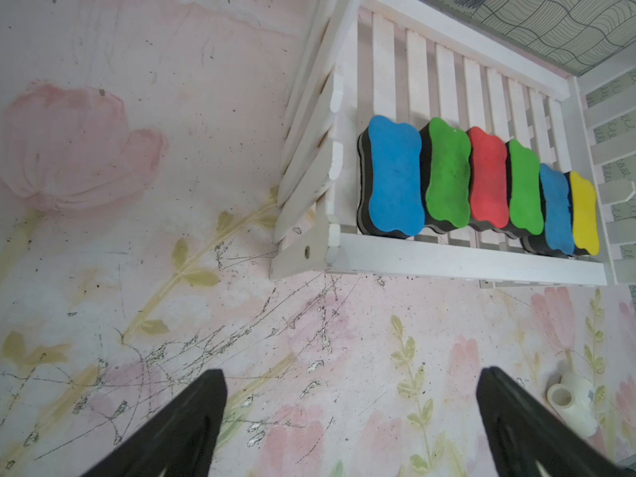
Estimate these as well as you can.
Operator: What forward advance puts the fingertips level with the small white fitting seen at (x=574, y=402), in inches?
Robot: 6.2 inches
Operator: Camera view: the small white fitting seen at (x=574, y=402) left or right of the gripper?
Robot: Right
